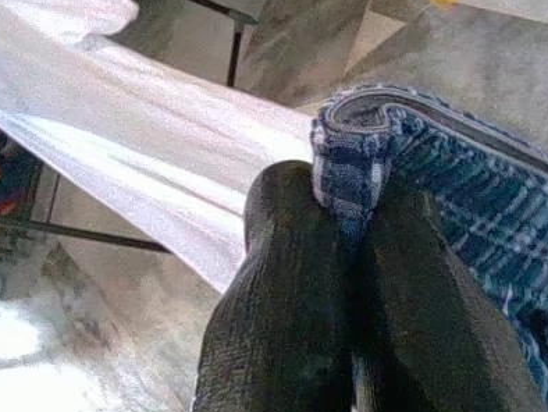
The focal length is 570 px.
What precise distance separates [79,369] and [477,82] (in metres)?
1.047

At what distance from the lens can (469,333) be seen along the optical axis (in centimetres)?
6.0

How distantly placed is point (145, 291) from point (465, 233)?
1195 millimetres

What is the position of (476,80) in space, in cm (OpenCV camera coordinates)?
(32.0, -19.9, 87.0)

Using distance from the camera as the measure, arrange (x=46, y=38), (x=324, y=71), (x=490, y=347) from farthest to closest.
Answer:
(x=324, y=71)
(x=46, y=38)
(x=490, y=347)

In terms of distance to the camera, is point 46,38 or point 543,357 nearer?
point 543,357

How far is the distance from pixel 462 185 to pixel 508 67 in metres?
0.843

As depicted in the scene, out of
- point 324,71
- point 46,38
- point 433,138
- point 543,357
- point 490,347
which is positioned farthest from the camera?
point 324,71

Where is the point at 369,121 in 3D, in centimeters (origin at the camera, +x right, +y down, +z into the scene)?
(1.3, -1.2, 7.9)

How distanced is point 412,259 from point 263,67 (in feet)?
3.800

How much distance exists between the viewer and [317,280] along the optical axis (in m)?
0.067

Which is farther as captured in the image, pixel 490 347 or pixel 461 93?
pixel 461 93

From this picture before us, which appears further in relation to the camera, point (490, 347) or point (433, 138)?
point (433, 138)

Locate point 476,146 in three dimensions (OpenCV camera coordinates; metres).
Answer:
(0.034, -0.010, 0.094)

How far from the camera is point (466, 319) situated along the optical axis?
0.062 meters

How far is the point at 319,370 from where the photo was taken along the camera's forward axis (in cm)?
6.0

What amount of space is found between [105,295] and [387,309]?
4.392ft

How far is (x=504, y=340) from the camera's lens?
6.1 centimetres

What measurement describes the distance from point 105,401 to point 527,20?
1101 millimetres

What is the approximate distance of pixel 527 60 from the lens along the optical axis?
0.827m

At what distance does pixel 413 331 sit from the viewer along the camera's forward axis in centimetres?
6.2

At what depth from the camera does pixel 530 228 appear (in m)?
0.104

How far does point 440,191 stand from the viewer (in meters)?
0.095
